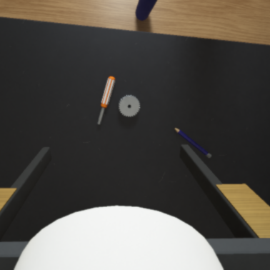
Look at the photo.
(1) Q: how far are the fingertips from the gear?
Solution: about 29.3 cm
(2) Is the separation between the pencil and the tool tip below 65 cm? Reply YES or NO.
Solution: YES
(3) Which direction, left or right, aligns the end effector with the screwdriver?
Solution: left
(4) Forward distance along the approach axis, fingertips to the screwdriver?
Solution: about 29.6 cm
